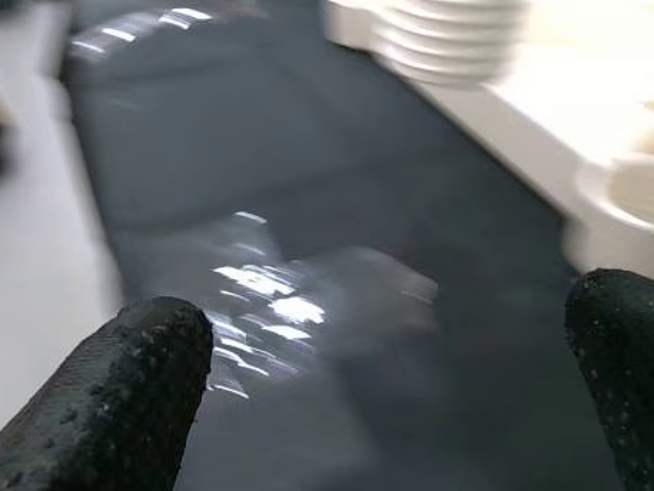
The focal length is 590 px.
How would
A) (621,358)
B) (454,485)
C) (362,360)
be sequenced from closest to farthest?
(621,358) → (454,485) → (362,360)

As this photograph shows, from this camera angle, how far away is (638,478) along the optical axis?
7.7 cm

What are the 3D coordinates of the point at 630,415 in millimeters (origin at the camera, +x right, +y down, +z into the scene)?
(43, 24, 78)

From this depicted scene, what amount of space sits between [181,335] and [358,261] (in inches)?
7.33

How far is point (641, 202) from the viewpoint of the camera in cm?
25.0

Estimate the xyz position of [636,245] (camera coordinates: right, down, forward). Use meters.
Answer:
(0.124, 0.000, 0.226)

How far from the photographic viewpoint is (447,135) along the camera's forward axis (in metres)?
0.35

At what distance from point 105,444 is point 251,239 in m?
0.23

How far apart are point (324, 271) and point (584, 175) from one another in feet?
0.42

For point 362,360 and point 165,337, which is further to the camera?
point 362,360

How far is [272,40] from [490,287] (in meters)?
0.34

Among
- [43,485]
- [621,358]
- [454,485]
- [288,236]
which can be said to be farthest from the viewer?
[288,236]

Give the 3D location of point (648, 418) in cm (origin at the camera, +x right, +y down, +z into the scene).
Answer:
(4.3, 2.3, 7.4)

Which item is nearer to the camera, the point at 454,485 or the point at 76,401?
the point at 76,401

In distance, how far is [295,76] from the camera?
0.44 meters

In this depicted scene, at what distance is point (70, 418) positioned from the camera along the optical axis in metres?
0.06

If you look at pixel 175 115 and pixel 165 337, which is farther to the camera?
pixel 175 115

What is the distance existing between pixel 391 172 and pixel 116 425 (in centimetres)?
27.6

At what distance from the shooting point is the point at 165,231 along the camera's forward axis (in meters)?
0.30

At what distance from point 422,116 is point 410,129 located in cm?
1.9

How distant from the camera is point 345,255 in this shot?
0.27 m

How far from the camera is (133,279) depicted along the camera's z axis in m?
0.27

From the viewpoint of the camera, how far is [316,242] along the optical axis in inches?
11.12
